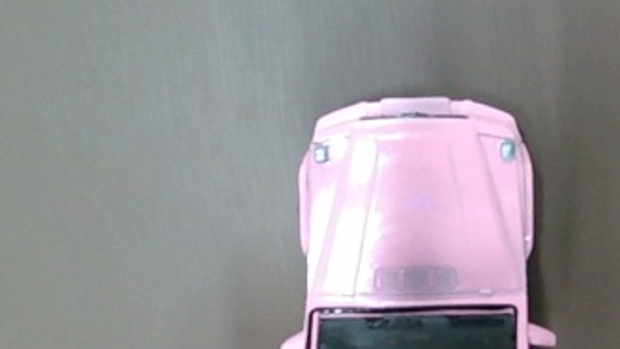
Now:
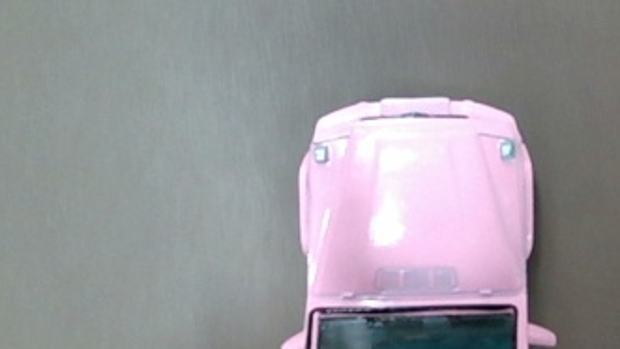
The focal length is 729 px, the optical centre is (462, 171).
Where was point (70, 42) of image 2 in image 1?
[16, 44]
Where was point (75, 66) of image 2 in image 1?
[23, 70]
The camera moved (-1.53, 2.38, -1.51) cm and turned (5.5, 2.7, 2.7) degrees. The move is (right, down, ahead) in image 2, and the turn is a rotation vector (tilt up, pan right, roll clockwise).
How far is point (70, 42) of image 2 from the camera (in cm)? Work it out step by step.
Same point in image 1: (16, 44)
Lens distortion: small
Corrected for the turn = (16, 44) rotated by (-5.5, -2.7, -2.7) degrees = (-31, 135)
Parallax in x = -31 - 70 = -101 px
Pixels from centre = -31 - 462 = -493 px
Depth = (focal length * move right - pixels from centre * move ahead) / parallax = (729 * (-1.53) - (-493) * (-1.51)) / (-101) = (-1115.37 - 744.43) / (-101) = -1859.8 / (-101) = 18.4 cm
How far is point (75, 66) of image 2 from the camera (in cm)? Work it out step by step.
Same point in image 1: (23, 70)
Lens distortion: small
Corrected for the turn = (23, 70) rotated by (-5.5, -2.7, -2.7) degrees = (-24, 161)
Parallax in x = -24 - 75 = -99 px
Pixels from centre = -24 - 462 = -486 px
Depth = (focal length * move right - pixels from centre * move ahead) / parallax = (729 * (-1.53) - (-486) * (-1.51)) / (-99) = (-1115.37 - 733.86) / (-99) = -1849.23 / (-99) = 18.7 cm
